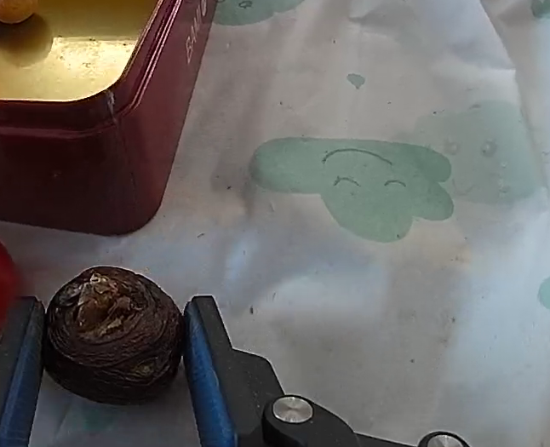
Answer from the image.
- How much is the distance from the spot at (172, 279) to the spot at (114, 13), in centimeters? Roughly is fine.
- 15 cm
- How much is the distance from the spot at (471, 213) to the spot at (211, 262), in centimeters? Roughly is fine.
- 8 cm
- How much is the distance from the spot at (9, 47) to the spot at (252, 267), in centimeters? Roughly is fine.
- 16 cm
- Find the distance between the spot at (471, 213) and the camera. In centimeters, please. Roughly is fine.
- 16 cm
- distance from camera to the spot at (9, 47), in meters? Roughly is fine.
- 0.21 m
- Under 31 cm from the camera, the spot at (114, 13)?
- yep
